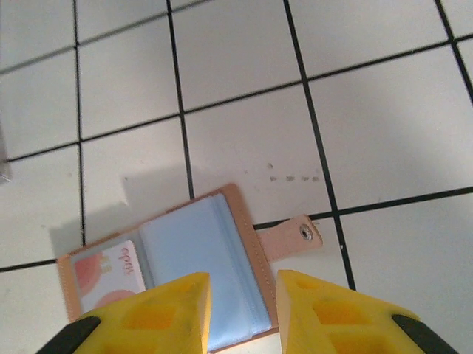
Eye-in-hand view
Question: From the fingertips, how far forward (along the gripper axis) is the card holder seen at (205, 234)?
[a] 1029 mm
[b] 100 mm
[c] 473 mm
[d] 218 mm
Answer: [b]

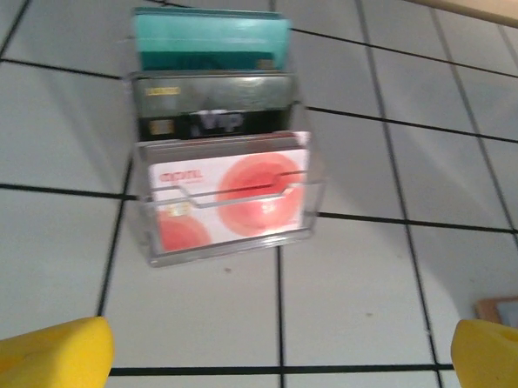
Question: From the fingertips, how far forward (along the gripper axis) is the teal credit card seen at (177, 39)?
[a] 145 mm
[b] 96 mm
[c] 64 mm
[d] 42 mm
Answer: [a]

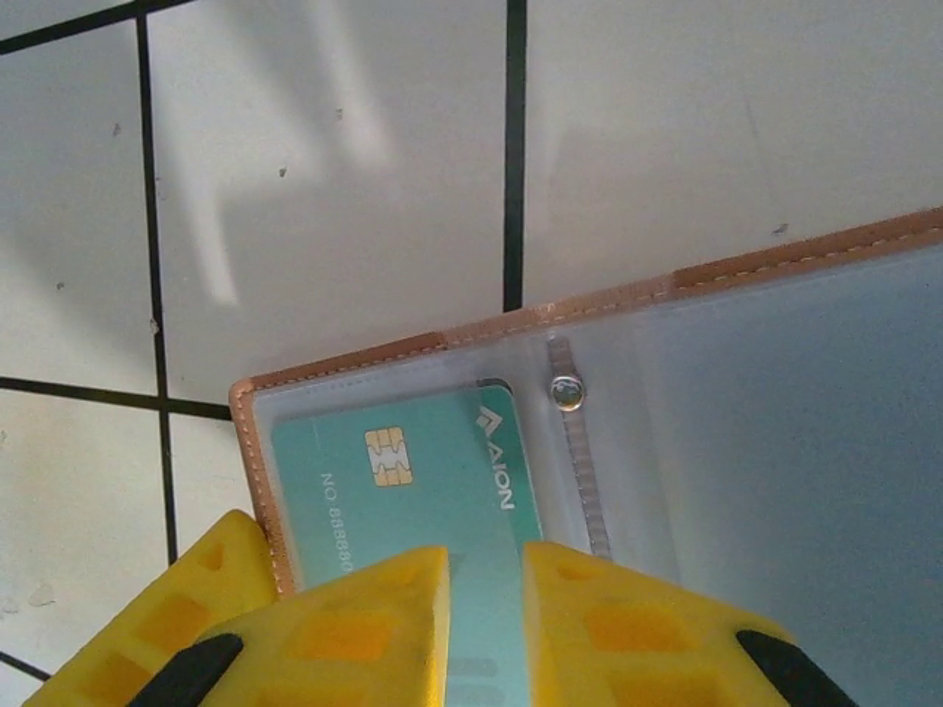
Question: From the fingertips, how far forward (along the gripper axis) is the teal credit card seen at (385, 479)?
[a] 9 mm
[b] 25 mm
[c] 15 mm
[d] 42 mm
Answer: [b]

